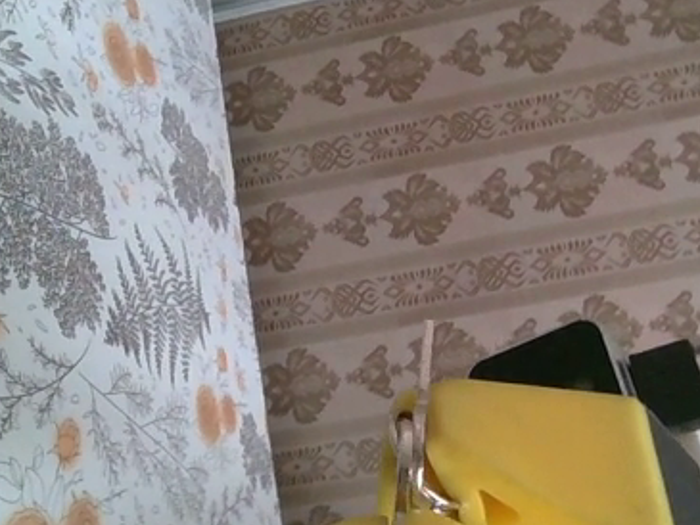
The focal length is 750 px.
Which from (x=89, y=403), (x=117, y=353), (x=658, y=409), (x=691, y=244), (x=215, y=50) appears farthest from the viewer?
(x=215, y=50)

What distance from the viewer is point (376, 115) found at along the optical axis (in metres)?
0.717

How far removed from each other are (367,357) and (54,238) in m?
0.369

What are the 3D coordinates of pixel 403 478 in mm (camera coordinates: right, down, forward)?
(7, 29, 99)

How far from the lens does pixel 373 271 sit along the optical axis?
0.689 m

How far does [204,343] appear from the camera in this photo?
519mm

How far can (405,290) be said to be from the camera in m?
0.680

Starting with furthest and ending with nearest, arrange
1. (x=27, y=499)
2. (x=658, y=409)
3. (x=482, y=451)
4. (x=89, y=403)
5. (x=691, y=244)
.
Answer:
(x=691, y=244) → (x=89, y=403) → (x=27, y=499) → (x=658, y=409) → (x=482, y=451)

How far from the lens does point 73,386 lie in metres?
0.344

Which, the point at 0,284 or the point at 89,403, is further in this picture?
the point at 89,403

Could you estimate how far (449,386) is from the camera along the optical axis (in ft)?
0.354

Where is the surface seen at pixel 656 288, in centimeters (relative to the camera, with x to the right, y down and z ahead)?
(26.8, 2.3, 64.2)

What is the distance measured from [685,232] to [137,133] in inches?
18.31

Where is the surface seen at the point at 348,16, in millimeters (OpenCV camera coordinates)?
(-1, -242, 740)

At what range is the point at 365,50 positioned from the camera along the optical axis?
73.1cm

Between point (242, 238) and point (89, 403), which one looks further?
point (242, 238)

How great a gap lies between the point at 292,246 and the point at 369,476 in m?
0.222

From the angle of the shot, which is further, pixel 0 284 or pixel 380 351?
pixel 380 351

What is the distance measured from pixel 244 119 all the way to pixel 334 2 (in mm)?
147

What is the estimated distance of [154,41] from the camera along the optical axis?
53.4 centimetres

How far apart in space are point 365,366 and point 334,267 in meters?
0.097

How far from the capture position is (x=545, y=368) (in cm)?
19.9

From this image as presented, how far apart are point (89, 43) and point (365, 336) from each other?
0.353m
